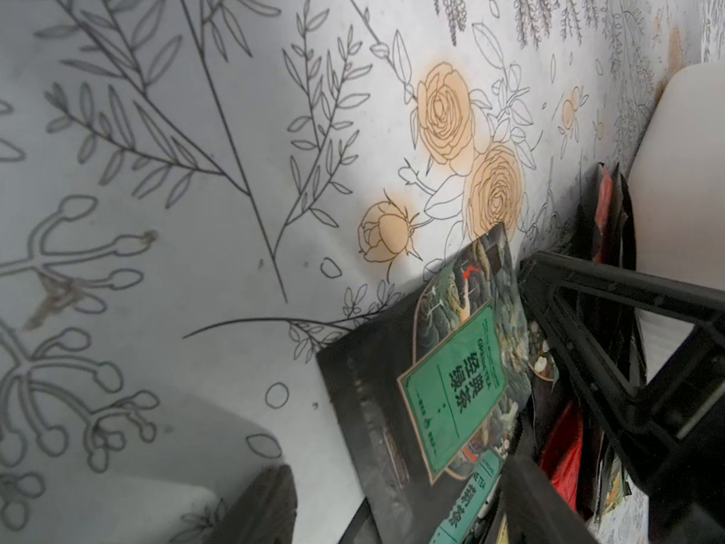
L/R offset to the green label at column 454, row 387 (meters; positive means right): 0.022
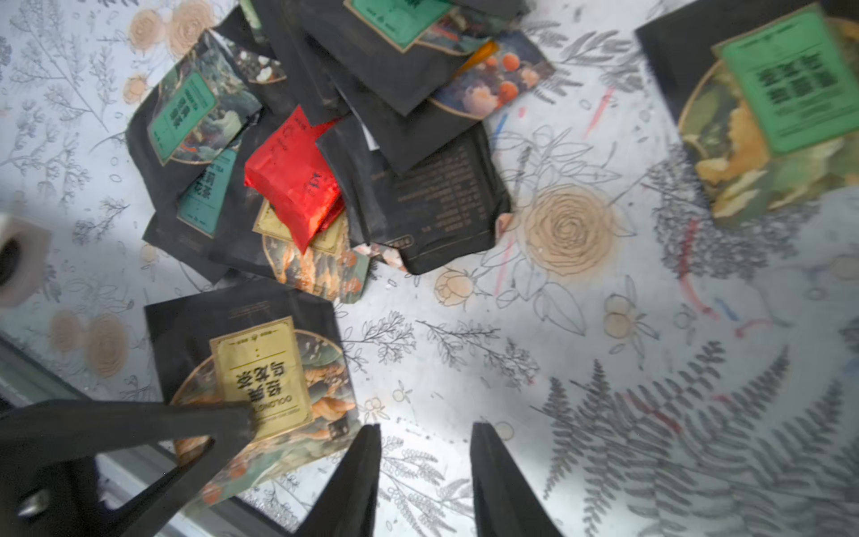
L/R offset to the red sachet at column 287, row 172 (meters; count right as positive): -0.068
